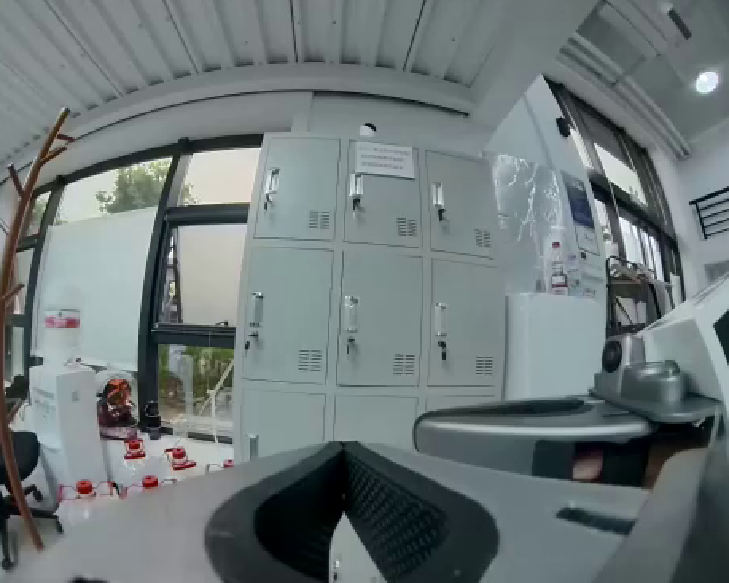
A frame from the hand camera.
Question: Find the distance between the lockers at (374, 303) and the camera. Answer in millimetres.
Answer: 744 mm

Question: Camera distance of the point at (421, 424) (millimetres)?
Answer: 106 mm

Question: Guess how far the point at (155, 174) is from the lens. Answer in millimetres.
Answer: 1484 mm

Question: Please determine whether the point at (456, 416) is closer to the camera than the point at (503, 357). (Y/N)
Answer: Y

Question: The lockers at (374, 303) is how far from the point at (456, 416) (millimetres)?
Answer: 641 mm

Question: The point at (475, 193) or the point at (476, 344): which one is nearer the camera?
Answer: the point at (476, 344)

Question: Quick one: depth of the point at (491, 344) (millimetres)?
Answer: 781 mm

